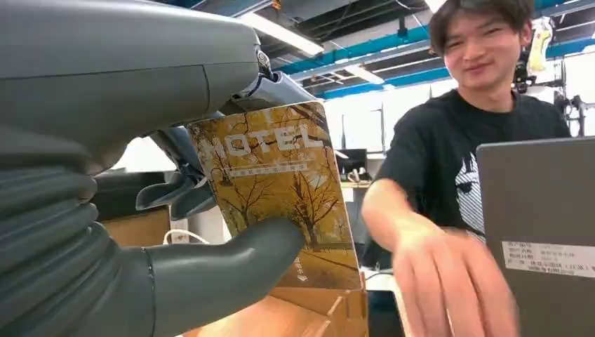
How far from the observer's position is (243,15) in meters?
3.189
